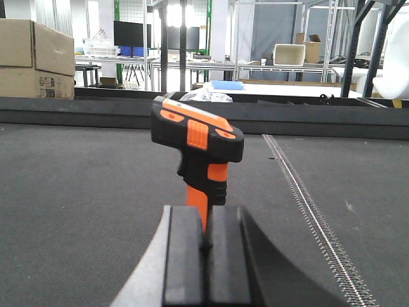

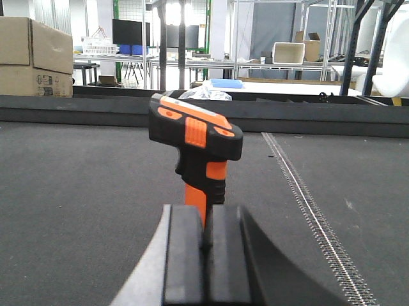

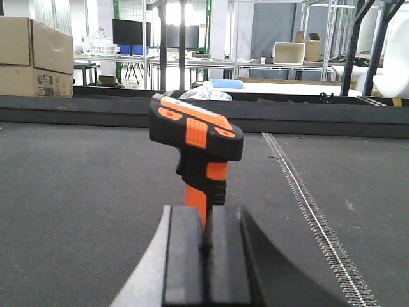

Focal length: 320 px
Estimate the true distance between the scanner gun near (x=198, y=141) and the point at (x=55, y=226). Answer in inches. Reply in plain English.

The distance separating the scanner gun near (x=198, y=141) and the point at (x=55, y=226) is roughly 10.1 inches.

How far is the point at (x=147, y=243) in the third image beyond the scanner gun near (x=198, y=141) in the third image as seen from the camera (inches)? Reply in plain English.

The depth gap between the scanner gun near (x=198, y=141) in the third image and the farther point at (x=147, y=243) in the third image is 4.2 inches.

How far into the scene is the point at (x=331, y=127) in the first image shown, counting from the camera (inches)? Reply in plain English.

The range from the camera to the point at (x=331, y=127) in the first image shown is 35.5 inches.

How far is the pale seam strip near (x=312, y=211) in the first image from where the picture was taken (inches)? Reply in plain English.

The distance between the lens and the pale seam strip near (x=312, y=211) in the first image is 19.3 inches.

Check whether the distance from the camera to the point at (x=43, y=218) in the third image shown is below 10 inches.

No

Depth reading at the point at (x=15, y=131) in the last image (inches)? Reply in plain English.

Relative to the camera, the point at (x=15, y=131) in the last image sits at a depth of 32.8 inches.

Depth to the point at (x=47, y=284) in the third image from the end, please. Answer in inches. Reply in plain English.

From the lens, the point at (x=47, y=284) in the third image from the end is about 12.8 inches away.

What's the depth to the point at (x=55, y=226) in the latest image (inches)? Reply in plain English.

Along the camera's viewing axis, the point at (x=55, y=226) in the latest image is 16.6 inches out.

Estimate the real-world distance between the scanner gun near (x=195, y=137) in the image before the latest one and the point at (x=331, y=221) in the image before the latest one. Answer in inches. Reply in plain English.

As the crow flies, the scanner gun near (x=195, y=137) in the image before the latest one to the point at (x=331, y=221) in the image before the latest one is 10.9 inches.

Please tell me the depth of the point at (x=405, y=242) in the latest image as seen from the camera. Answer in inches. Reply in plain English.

In camera coordinates, the point at (x=405, y=242) in the latest image has a depth of 16.3 inches.

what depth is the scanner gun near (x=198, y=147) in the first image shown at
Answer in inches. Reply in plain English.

The depth at the scanner gun near (x=198, y=147) in the first image shown is 11.8 inches.

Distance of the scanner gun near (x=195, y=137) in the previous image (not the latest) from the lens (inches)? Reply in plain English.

Relative to the camera, the scanner gun near (x=195, y=137) in the previous image (not the latest) sits at a depth of 11.5 inches.

